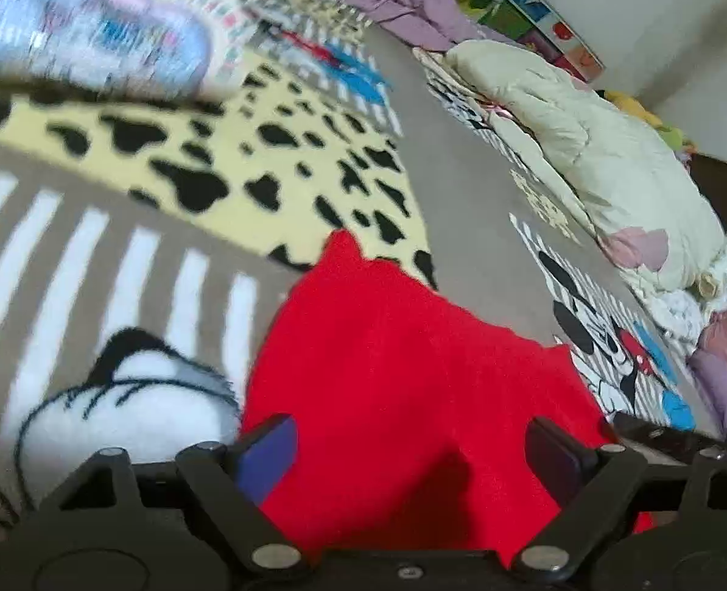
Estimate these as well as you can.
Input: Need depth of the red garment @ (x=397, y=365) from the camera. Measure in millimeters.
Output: 205 mm
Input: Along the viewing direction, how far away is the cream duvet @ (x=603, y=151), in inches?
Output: 31.6 in
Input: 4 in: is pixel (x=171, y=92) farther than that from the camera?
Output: Yes
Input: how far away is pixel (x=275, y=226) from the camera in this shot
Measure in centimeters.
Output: 23.0 cm
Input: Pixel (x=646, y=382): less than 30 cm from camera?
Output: No
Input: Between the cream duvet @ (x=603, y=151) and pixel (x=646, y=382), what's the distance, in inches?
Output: 21.3 in
